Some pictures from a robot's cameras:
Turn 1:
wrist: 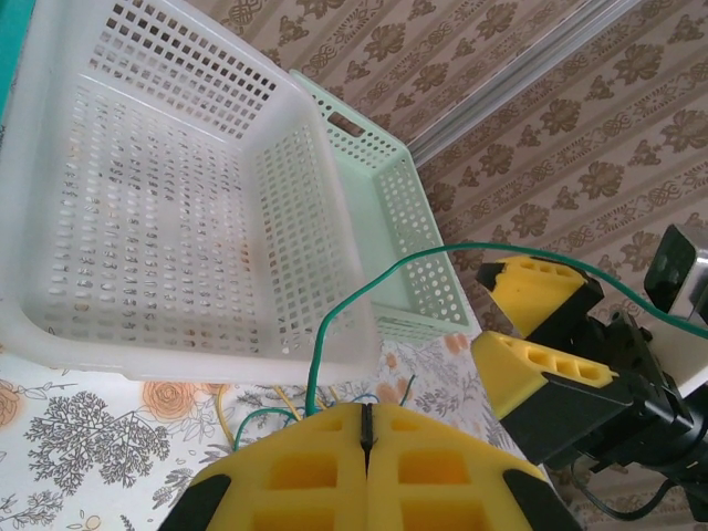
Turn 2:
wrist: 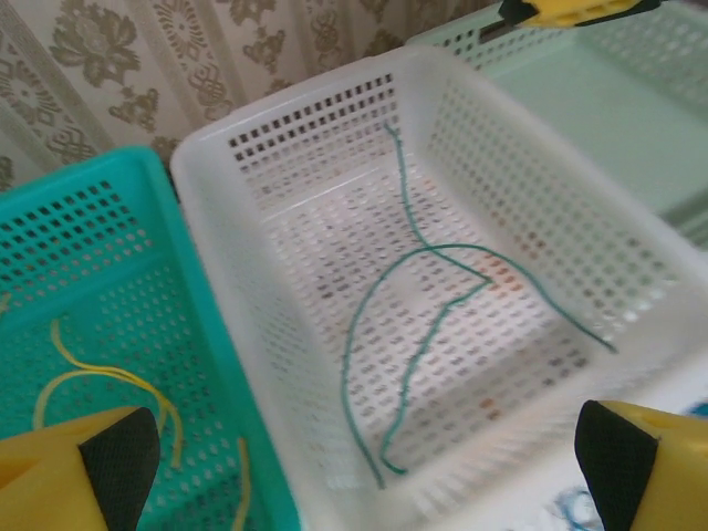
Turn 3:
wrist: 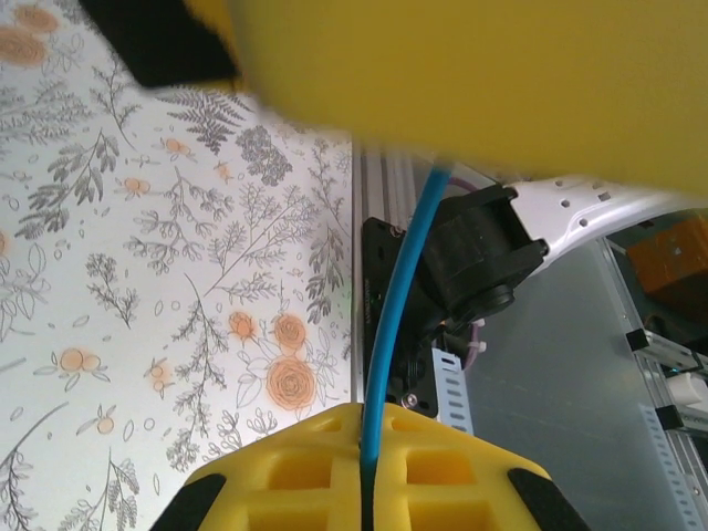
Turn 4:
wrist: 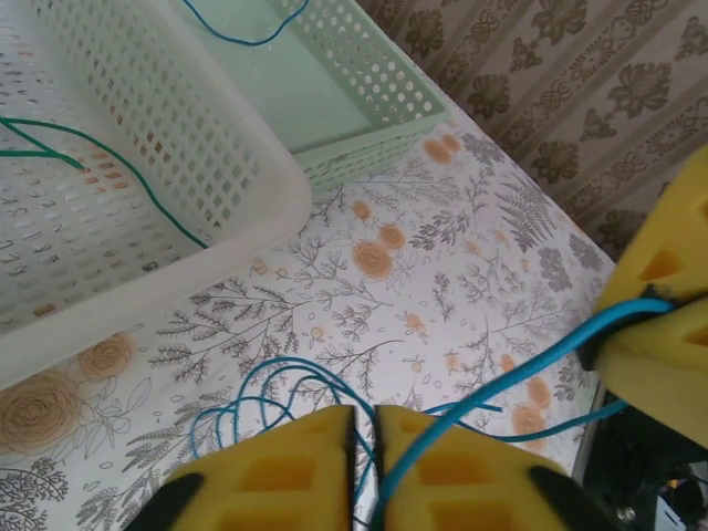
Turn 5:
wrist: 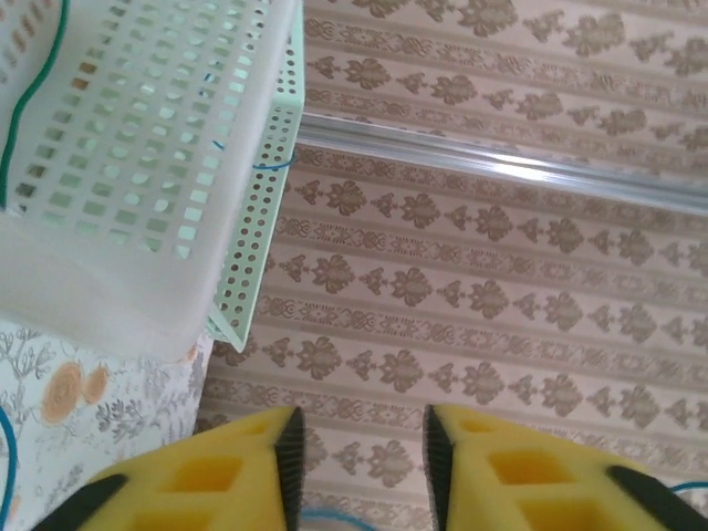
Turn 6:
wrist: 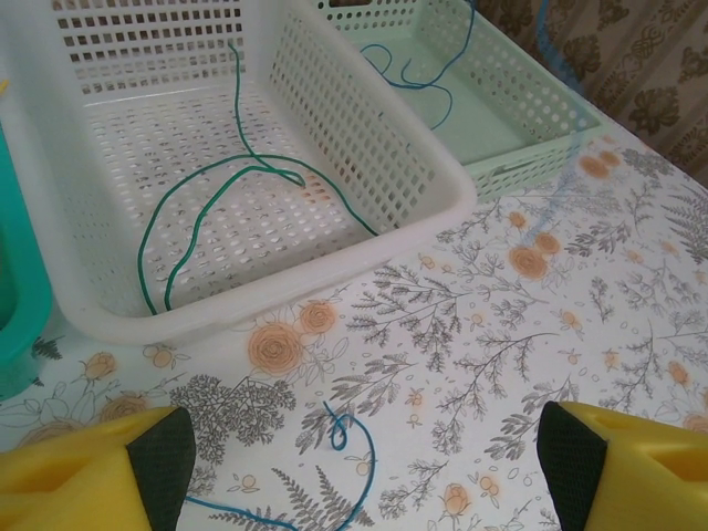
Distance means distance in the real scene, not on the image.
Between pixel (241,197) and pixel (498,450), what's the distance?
Close to 0.294 metres.
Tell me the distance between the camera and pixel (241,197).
Approximately 0.387 metres.
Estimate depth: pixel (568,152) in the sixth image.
Close to 0.435 metres.
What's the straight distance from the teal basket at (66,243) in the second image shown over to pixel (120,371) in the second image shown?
Straight line: 0.135 metres.
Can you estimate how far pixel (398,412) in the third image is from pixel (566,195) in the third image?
Just about 0.288 metres.
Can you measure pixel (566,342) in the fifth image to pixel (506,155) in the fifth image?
About 0.346 metres, straight-line.
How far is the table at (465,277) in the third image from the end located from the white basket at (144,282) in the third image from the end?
Roughly 0.327 metres.
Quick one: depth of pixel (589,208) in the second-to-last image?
I'd say 0.802 metres.
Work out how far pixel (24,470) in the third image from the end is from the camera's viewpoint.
I'd estimate 0.209 metres.
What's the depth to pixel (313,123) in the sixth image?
Around 0.427 metres.
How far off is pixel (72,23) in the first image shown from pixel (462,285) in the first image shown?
About 0.735 metres.
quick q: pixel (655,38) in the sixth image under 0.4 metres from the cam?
no
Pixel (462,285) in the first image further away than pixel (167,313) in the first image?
yes
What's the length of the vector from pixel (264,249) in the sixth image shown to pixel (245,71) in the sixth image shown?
My estimate is 0.236 metres.
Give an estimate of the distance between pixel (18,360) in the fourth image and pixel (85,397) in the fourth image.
Straight line: 0.106 metres.
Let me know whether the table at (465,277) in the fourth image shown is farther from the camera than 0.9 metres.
no
